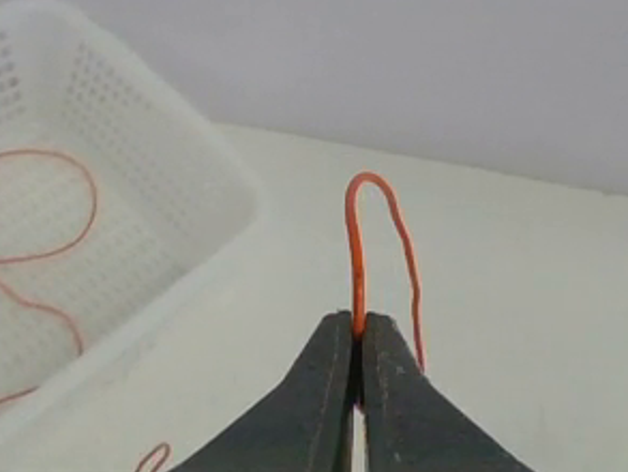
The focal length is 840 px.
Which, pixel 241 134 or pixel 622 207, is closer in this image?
pixel 241 134

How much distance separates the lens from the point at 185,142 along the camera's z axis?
62.2 cm

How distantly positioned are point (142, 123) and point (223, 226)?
0.103 meters

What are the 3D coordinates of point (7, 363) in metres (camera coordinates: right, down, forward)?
(-0.209, 0.087, 0.589)

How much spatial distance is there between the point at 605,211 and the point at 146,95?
449mm

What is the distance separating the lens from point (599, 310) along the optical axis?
73.4 centimetres

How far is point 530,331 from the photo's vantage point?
70.6 cm

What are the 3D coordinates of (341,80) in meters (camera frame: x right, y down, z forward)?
(0.024, -0.130, 0.707)

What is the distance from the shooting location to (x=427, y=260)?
72.2 cm

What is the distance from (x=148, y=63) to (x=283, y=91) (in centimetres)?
11.3

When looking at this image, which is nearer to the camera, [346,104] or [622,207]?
[346,104]

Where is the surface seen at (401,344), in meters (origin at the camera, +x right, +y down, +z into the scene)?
(0.013, 0.016, 0.126)

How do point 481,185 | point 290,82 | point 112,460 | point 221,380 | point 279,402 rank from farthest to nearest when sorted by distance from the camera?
point 481,185 → point 290,82 → point 221,380 → point 112,460 → point 279,402

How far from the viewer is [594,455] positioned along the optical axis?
654 mm

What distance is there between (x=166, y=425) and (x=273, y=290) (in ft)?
0.453

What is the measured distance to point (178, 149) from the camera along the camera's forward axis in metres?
0.629

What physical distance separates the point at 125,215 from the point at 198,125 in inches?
4.19

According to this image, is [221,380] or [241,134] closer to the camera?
[221,380]

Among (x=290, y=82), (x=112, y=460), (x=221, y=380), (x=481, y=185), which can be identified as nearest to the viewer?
(x=112, y=460)

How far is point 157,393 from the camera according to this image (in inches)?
23.83

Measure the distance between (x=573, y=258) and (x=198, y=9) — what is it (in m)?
0.395

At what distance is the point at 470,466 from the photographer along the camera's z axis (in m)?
0.081

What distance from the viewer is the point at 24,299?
61.6cm
